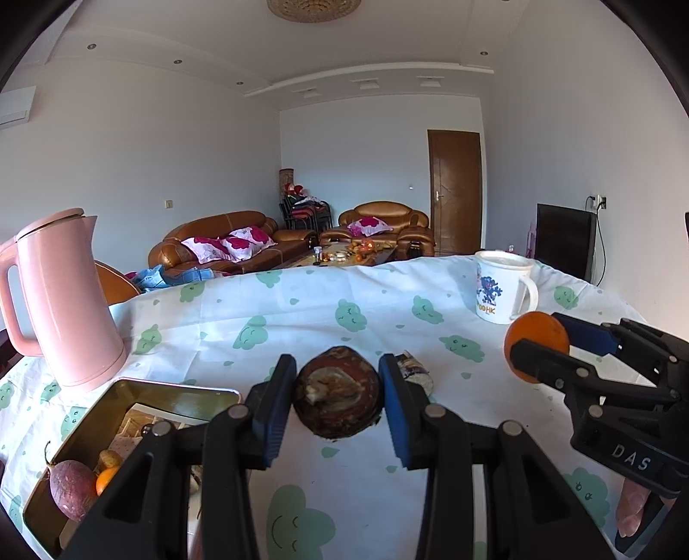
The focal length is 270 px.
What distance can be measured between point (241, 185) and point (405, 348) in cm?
379.9

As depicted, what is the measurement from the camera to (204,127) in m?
2.540

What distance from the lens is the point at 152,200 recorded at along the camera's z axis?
209.5 centimetres

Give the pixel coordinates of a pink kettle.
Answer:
(65, 297)

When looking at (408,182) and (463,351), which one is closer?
(463,351)

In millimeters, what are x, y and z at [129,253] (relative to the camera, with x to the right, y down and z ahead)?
(-1989, -398, 1922)

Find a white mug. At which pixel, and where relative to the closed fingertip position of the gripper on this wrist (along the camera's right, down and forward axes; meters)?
(502, 287), offset (0.235, -0.046, 0.192)

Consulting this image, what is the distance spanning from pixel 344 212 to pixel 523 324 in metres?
4.053

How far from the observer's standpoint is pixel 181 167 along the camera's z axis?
7.802 ft

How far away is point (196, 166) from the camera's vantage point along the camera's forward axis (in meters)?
2.581

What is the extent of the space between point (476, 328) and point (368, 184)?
4120 mm

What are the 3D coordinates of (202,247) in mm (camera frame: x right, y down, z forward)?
(-1239, -430, 2177)

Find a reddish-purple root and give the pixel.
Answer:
(71, 489)

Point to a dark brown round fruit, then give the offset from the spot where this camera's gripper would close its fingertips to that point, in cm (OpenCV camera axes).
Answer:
(337, 394), offset (0.0, 0.3, -3.5)

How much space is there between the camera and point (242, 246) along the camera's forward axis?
2573mm

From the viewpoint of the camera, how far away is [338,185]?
4.150m

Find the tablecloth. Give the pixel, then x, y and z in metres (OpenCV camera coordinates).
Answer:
(302,310), at (-0.052, 0.024, 0.390)

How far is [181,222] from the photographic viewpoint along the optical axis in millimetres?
2509

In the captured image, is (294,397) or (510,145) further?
(510,145)

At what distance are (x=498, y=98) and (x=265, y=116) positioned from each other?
3628 mm

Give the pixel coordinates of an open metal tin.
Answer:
(172,399)

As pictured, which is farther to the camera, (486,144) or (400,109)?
(400,109)

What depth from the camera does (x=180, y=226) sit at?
2.440m
